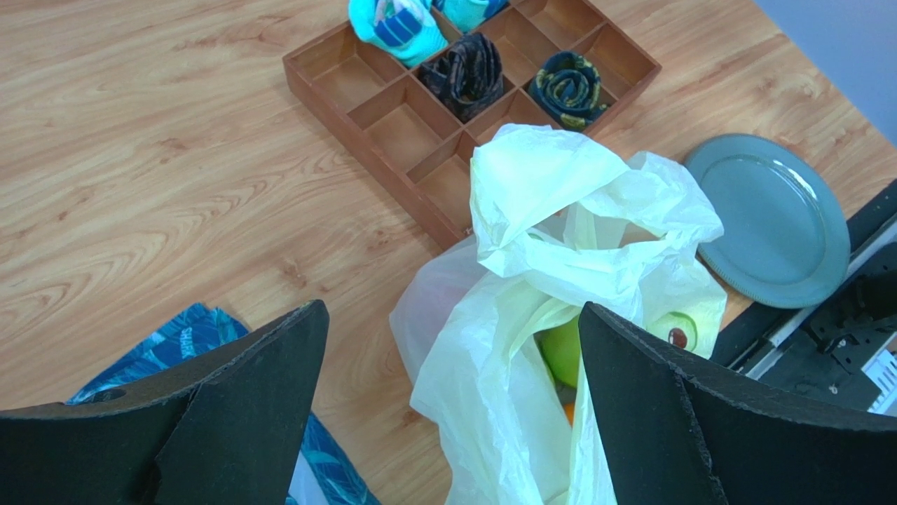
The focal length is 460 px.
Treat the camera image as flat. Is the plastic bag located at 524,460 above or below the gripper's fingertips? Below
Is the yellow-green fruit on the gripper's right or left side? right
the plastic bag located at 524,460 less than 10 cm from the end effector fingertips Yes
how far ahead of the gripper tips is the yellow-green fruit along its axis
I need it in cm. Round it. 11
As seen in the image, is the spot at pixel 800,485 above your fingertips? No
